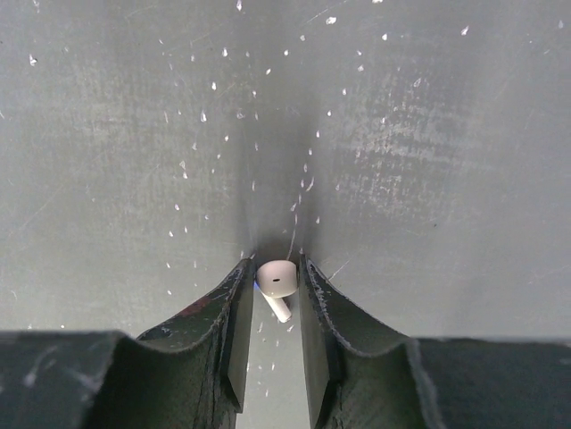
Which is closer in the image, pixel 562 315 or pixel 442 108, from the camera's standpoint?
pixel 442 108

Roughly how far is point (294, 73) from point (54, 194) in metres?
0.109

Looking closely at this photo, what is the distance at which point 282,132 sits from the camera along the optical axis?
0.130m

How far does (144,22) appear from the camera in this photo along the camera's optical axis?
11.8 cm

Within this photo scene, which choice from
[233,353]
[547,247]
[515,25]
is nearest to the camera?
[233,353]

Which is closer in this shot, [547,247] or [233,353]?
[233,353]

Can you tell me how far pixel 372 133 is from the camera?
12.9 cm

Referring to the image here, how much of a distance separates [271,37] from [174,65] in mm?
36

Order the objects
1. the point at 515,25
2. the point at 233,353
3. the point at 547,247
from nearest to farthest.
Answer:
the point at 233,353 → the point at 515,25 → the point at 547,247

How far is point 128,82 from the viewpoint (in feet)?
0.412

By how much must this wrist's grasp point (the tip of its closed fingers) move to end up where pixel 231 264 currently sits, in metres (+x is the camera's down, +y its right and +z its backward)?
(0.001, -0.020, -0.004)

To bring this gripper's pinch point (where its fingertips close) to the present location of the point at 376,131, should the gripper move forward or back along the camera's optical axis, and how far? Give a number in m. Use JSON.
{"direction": "back", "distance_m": 0.020}

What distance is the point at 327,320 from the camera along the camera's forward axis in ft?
0.274

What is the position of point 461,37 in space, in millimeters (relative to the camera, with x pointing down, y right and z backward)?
(-60, 59, -115)

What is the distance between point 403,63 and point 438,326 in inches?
4.53

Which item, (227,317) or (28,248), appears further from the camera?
(28,248)

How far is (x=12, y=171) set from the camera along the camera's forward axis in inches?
5.53

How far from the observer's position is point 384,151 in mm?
131

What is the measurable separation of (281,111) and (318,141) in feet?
0.058

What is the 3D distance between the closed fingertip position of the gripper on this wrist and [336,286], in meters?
0.029

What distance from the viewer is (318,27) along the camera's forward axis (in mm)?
116

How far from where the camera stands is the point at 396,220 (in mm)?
141

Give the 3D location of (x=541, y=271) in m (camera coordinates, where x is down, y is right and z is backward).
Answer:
(0.023, 0.109, -0.147)

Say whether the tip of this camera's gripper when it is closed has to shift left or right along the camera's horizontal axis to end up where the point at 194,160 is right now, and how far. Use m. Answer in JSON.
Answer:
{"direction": "left", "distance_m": 0.032}

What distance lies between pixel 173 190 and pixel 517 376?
130 mm

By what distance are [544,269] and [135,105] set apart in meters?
0.179

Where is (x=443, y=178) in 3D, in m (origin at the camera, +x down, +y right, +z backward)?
(-0.015, 0.061, -0.134)
